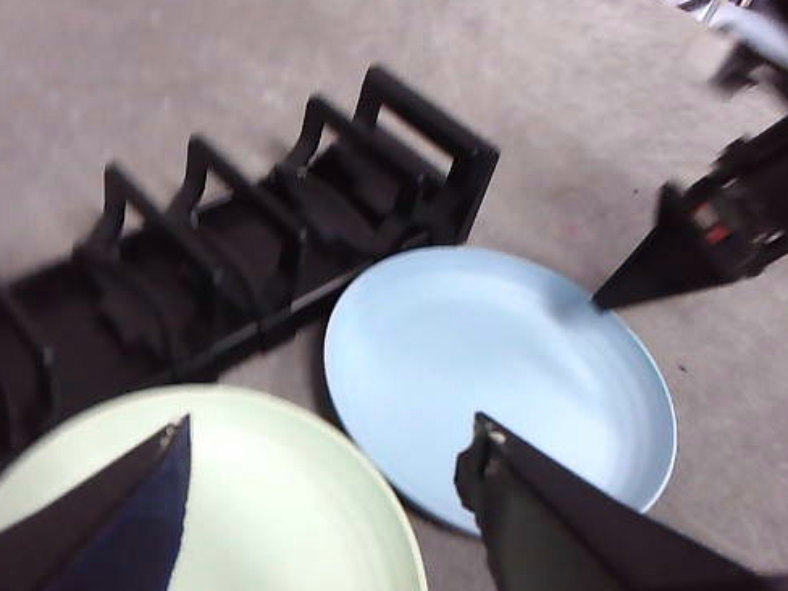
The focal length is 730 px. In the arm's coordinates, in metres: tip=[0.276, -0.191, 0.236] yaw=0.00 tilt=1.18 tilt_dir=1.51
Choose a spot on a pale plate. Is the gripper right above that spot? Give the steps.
Pale plate: at (299, 582)
Where the gripper would land: below the image
Error right in the image ~ 0.014 m
Error up in the image ~ 0.080 m
Image right, in the arm's axes = (cos(yaw), sin(yaw)) = (cos(0.00), sin(0.00)) = (1.000, 0.000)
Image up, in the arm's axes = (-sin(yaw), cos(yaw)) = (0.000, 1.000)
Move = error right * image right + error up * image up = 0.014 * (1.000, 0.000) + 0.080 * (0.000, 1.000) = (0.014, 0.080) m
Target = tip + move = (0.276, -0.191) + (0.014, 0.080) = (0.290, -0.111) m
Distance to move = sqrt(0.014**2 + 0.080**2) = 0.081 m
Lined up (within 0.02 m)? 0.081 >= 0.02, so no
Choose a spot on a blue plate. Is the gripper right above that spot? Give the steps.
Blue plate: at (443, 335)
Where the gripper would land: below the image
Error right in the image ~ 0.100 m
Error up in the image ~ 0.244 m
Image right, in the arm's axes = (cos(yaw), sin(yaw)) = (cos(0.00), sin(0.00)) = (1.000, 0.000)
Image up, in the arm's axes = (-sin(yaw), cos(yaw)) = (0.000, 1.000)
Move = error right * image right + error up * image up = 0.100 * (1.000, 0.000) + 0.244 * (0.000, 1.000) = (0.100, 0.244) m
Target = tip + move = (0.276, -0.191) + (0.100, 0.244) = (0.376, 0.053) m
Distance to move = sqrt(0.100**2 + 0.244**2) = 0.264 m
Lined up (within 0.02 m)? 0.264 >= 0.02, so no
